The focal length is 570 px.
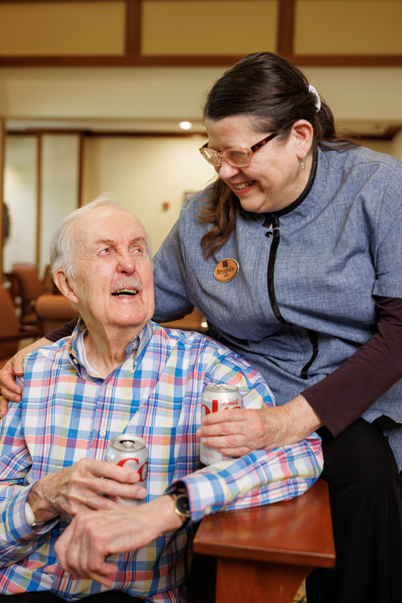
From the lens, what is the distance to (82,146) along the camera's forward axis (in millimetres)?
10093

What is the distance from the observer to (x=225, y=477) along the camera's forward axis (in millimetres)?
1111

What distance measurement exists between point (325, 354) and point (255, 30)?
5.46 metres

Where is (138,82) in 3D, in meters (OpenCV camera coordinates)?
(-0.68, -2.39, 6.29)

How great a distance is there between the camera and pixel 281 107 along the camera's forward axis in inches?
55.0

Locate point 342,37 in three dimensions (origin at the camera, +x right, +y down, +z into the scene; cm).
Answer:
(147, -273, 595)

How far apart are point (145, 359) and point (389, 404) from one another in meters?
0.65

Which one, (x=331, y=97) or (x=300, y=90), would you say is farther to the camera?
(x=331, y=97)

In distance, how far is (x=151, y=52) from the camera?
6219 millimetres

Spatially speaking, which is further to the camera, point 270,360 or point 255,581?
point 270,360

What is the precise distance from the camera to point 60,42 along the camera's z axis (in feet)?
20.7

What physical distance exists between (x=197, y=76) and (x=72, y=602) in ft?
19.0

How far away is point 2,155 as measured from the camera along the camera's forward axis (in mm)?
6833

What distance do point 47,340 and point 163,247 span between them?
0.46 meters

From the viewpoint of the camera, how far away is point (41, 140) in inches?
398

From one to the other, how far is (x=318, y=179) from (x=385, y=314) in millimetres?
402

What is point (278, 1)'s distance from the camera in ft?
19.7

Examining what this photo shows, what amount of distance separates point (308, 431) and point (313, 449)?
44 millimetres

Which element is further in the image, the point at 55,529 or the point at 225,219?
the point at 225,219

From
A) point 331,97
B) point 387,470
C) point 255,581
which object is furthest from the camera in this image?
point 331,97

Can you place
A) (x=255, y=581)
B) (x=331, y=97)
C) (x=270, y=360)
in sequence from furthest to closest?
1. (x=331, y=97)
2. (x=270, y=360)
3. (x=255, y=581)

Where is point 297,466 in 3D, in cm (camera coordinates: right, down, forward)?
(21, 35, 122)

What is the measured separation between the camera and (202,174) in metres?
10.3
